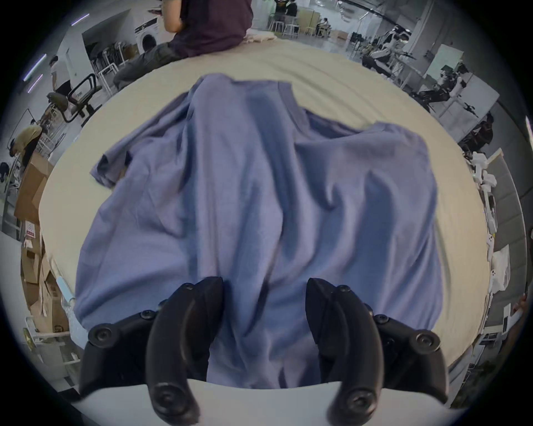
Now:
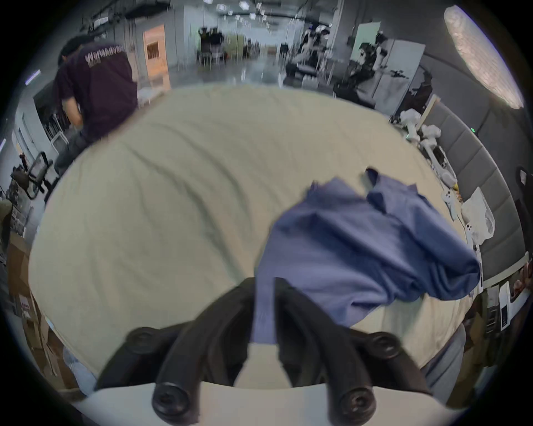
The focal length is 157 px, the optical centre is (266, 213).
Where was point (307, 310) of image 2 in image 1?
on the gripper
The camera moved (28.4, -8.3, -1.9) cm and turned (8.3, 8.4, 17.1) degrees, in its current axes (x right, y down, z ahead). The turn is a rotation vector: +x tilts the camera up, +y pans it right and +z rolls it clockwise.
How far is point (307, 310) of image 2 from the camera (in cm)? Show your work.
In image 1: it moves with the camera, so can't triangulate
Depth by eye ≈ 6.7 cm
